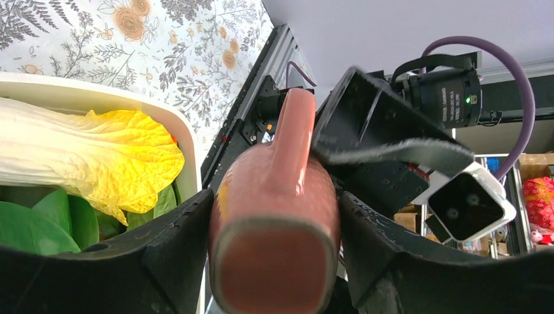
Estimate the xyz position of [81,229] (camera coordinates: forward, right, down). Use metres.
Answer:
(0.295, -0.209, 0.073)

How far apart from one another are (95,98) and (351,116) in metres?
0.285

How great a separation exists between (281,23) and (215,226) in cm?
80.1

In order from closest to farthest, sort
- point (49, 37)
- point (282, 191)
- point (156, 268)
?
point (156, 268) → point (282, 191) → point (49, 37)

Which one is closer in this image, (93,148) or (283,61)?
(93,148)

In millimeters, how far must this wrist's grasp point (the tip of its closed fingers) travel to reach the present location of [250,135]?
498

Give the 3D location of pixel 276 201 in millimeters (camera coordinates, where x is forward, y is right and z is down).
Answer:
(100, -1, 15)

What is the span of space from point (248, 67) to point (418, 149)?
55.6 cm

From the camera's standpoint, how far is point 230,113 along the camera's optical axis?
601mm

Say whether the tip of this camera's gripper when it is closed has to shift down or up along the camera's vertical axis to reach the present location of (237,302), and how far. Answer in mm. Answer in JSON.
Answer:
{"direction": "down", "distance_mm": 34}

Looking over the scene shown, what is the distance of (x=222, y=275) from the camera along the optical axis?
101 mm

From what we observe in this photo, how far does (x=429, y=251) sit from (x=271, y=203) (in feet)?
0.167

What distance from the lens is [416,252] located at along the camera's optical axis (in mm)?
69

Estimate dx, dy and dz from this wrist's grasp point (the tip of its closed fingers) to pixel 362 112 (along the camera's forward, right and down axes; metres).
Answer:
(0.024, 0.054, -0.048)

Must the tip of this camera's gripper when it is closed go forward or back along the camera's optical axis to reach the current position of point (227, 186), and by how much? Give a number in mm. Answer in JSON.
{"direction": "back", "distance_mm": 29}

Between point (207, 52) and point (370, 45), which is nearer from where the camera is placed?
point (207, 52)

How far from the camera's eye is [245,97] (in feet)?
2.090

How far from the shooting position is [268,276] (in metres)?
0.100

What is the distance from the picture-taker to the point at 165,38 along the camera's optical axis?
0.466m

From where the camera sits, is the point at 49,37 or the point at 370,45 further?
the point at 370,45

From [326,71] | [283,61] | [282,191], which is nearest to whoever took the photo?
[282,191]

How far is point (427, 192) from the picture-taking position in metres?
0.216

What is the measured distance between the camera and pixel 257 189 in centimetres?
10.6

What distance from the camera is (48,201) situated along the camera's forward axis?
0.261m

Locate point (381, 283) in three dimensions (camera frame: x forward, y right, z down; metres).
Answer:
(0.082, 0.030, 0.036)

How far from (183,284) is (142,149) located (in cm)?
26.1

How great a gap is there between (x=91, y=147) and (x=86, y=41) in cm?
17.7
